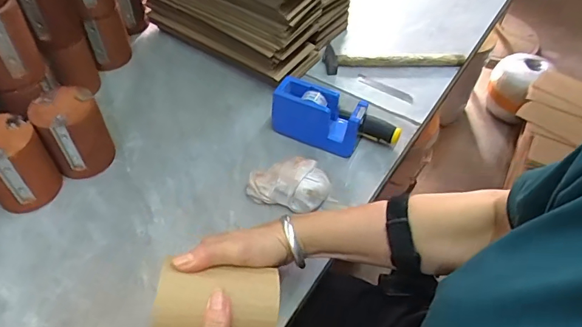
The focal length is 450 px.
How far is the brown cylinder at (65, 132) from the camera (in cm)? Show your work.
Edge pixels: (52, 90), (95, 175)
True span ≈ 12.7 cm
Span in pixels = √((95 − 52)² + (175 − 90)²) = 95 px
Depth = focal length × true span ÷ span in pixels = 450 × 12.7 ÷ 95 = 60.2 cm
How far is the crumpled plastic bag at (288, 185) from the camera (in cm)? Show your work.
Edge pixels: (246, 186), (330, 186)
True span ≈ 11.1 cm
Span in pixels = 330 − 246 = 84 px
Depth = focal length × true span ÷ span in pixels = 450 × 11.1 ÷ 84 = 59.5 cm
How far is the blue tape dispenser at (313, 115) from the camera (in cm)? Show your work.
Edge pixels: (272, 100), (358, 130)
True span ≈ 13.2 cm
Span in pixels = √((358 − 272)² + (130 − 100)²) = 91 px
Depth = focal length × true span ÷ span in pixels = 450 × 13.2 ÷ 91 = 65.3 cm
